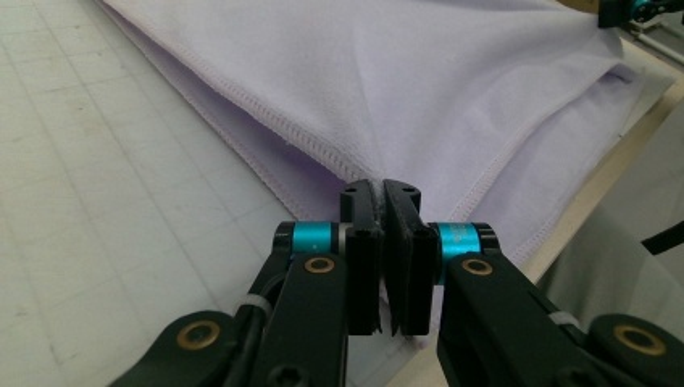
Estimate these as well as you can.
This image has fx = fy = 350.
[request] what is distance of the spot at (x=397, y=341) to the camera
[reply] 12 centimeters.
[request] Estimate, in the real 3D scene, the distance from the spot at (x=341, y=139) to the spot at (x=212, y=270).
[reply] 6 centimeters.
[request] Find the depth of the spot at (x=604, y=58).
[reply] 30 centimeters.
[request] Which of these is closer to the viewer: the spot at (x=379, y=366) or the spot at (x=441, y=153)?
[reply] The spot at (x=379, y=366).
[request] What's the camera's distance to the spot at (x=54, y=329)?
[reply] 10 centimeters.
